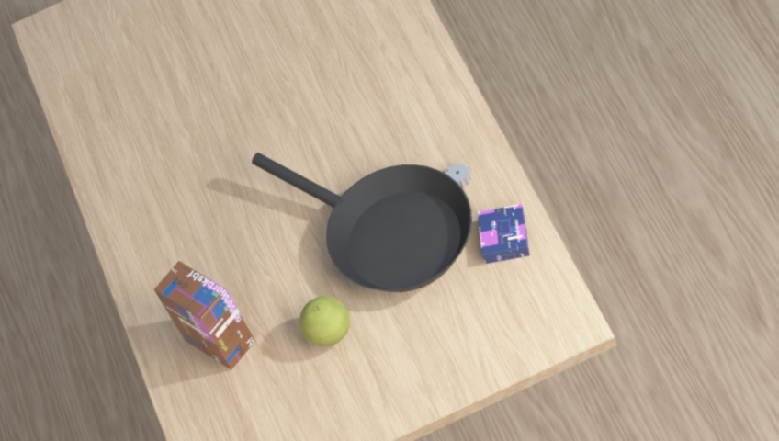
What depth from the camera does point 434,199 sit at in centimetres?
346.9

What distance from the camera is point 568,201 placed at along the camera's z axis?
4.44m

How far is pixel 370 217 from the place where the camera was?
347.9cm

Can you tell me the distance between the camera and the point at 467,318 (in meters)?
3.34

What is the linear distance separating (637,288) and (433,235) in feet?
3.17

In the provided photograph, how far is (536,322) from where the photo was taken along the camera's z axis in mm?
3305

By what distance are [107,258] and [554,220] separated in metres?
1.19

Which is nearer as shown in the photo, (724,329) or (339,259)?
(339,259)

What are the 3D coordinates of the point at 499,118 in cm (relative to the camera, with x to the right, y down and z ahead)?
(23.7, -22.1, 459.7)

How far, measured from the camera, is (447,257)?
3.40 metres

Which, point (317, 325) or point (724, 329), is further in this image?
point (724, 329)

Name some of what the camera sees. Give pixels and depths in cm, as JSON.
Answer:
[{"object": "box", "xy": [502, 233], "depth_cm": 337.4}]

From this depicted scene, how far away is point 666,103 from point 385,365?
1.41 metres

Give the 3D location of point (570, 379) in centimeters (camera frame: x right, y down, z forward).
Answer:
(35.9, 31.5, 421.1)

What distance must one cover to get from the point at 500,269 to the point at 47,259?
1.59 meters

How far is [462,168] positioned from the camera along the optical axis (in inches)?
136.66

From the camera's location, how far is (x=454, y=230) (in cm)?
342.8

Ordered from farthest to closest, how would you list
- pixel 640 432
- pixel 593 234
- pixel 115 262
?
pixel 593 234 > pixel 640 432 > pixel 115 262
